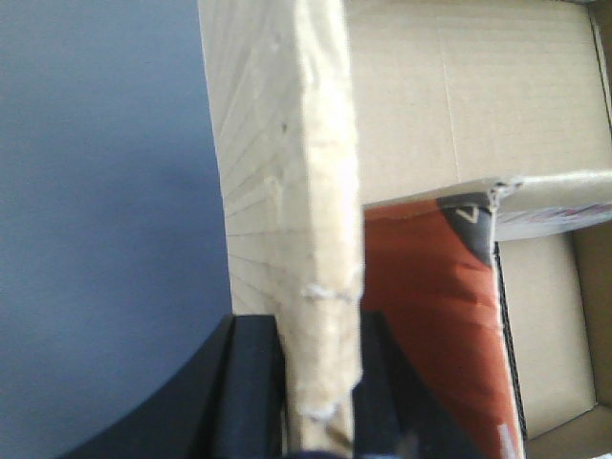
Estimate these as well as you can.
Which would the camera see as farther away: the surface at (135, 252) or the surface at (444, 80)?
surface at (135, 252)
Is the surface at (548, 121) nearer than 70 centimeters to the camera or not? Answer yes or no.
yes
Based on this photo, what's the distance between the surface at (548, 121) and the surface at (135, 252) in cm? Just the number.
38.4
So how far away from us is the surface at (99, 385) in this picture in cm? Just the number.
42.8
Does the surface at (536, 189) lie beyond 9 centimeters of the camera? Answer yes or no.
yes
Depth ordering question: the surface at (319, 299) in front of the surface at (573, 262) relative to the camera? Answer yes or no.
yes
